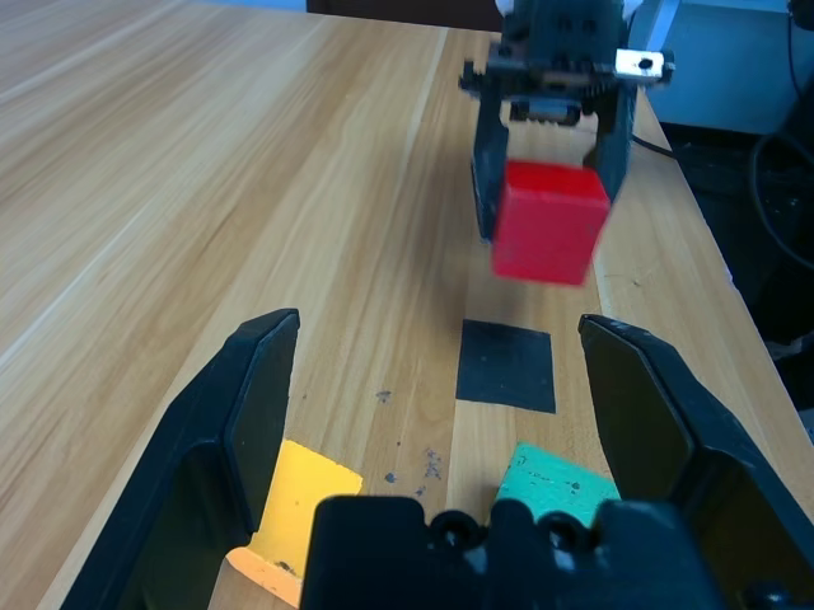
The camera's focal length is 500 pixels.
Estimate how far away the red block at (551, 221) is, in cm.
22.6
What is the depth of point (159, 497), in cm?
6.7
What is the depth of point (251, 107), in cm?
47.8
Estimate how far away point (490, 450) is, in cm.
23.8
